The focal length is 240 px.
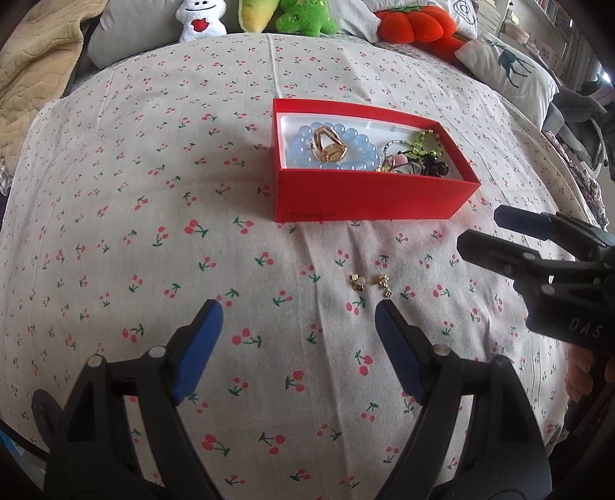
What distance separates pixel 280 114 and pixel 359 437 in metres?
0.25

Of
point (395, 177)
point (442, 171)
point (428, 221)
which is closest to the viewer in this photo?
point (395, 177)

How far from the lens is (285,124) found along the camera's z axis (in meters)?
0.18

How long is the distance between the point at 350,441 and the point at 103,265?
21.4cm

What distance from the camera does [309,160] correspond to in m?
0.16

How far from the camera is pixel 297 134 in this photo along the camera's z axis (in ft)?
0.55

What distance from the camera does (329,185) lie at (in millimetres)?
148

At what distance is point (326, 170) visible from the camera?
136 millimetres

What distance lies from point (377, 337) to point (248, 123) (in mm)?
233

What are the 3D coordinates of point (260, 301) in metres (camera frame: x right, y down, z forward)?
(-0.023, 0.037, 0.145)

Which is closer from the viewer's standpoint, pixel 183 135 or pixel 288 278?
pixel 288 278

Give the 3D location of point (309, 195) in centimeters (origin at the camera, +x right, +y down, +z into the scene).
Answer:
(0.9, -3.1, 15.6)

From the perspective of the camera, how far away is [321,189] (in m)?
0.15

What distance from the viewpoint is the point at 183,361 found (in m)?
0.07

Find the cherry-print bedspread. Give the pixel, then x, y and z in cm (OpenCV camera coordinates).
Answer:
(153, 192), at (-12.5, -4.4, 17.5)

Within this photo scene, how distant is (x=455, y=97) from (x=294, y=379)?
0.55 meters

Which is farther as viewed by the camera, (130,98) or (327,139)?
(130,98)

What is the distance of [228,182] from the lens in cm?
18.8
